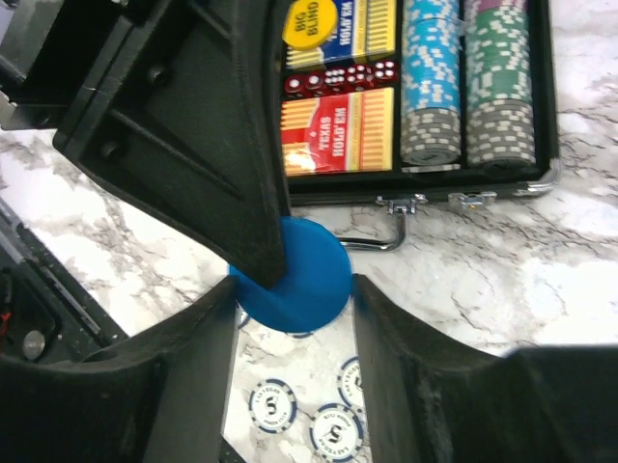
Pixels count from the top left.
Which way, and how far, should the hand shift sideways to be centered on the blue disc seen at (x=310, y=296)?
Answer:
0.2 in right
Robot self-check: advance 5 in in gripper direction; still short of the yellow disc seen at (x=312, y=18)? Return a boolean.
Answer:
true
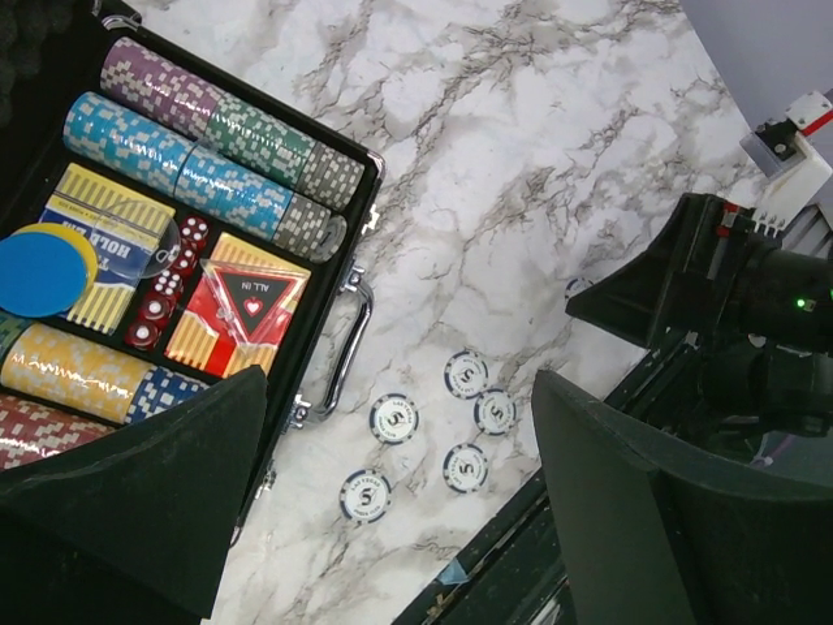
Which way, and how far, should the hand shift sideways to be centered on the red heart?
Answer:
4.1 in left
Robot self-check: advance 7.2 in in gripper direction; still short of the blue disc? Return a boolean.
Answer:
false
